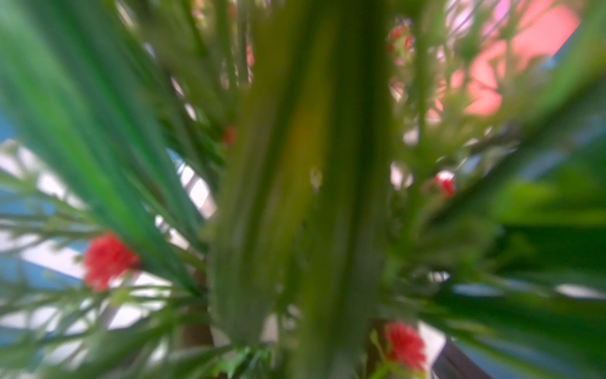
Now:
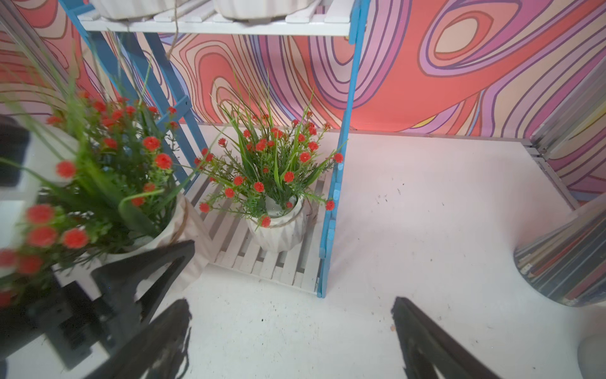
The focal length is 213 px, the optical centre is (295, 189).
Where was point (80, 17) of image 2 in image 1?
out of view
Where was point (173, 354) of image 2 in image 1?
on the gripper
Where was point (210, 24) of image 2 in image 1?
out of view
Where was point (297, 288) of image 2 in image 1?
out of view
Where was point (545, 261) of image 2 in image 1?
out of view
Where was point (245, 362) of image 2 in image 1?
out of view
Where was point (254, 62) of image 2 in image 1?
out of view
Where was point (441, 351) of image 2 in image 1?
on the gripper
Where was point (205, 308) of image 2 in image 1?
out of view
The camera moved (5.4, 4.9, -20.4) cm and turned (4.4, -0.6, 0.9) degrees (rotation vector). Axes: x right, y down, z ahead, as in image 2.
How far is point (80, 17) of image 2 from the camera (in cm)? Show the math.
Same point in image 1: out of view, so can't triangulate
Estimated depth ≈ 21.8 cm
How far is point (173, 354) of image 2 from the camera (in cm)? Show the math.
Same point in image 1: it moves with the camera, so can't triangulate
Estimated depth ≈ 8.3 cm
